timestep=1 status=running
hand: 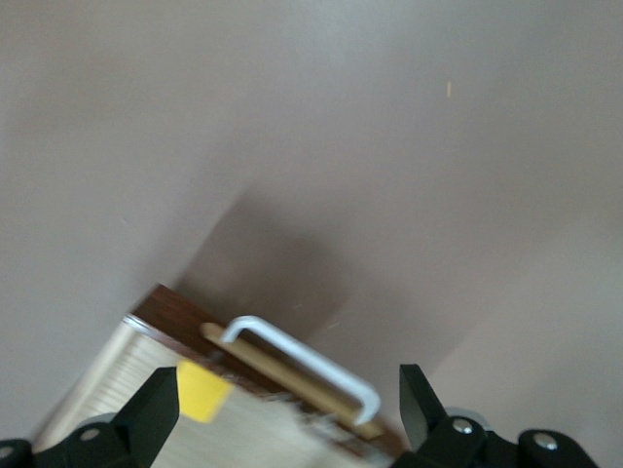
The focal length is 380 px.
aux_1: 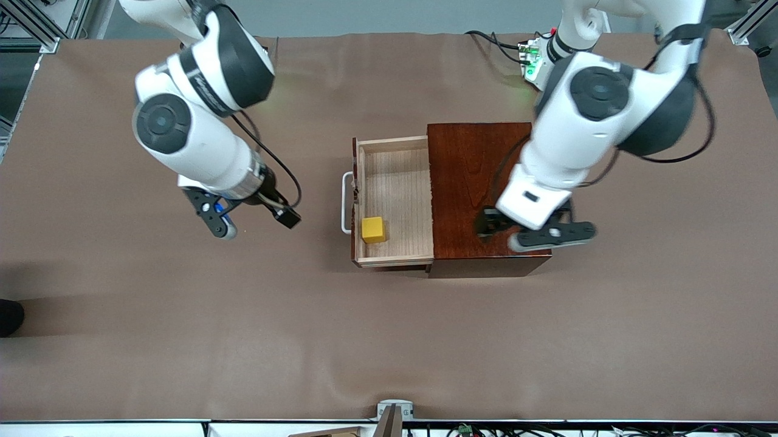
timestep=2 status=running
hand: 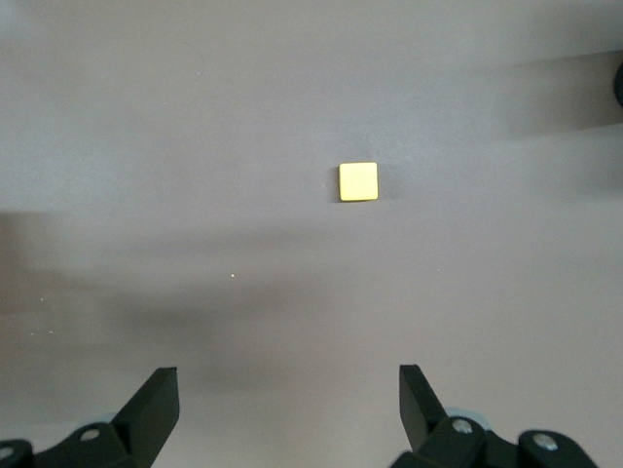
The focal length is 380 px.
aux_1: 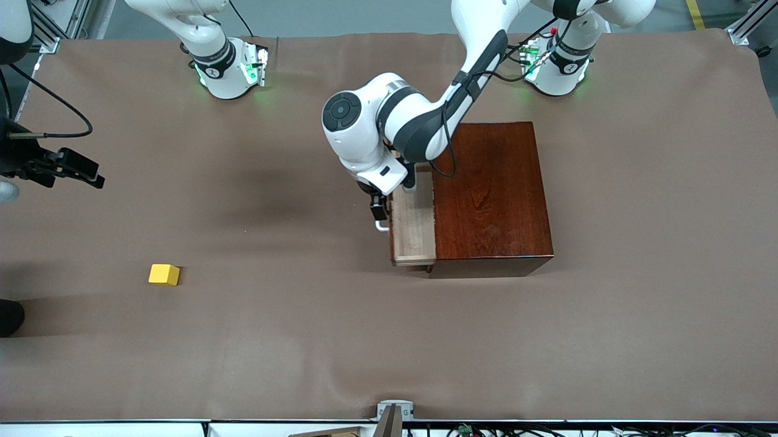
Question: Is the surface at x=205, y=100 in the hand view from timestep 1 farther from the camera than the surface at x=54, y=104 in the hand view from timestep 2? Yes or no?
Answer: No

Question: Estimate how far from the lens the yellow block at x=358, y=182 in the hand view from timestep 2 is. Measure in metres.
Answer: 0.503

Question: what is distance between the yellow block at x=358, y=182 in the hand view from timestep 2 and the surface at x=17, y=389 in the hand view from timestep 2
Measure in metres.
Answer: 0.652

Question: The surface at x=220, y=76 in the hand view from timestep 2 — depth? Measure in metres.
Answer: 0.540

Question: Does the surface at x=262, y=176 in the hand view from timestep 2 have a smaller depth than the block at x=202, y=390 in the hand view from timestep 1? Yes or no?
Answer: No

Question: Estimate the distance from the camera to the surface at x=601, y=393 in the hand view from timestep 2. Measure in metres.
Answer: 0.578

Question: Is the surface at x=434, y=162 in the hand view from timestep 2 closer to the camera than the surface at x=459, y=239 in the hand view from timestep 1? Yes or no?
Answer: No

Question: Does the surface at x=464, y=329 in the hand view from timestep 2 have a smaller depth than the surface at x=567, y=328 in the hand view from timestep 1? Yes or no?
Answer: No

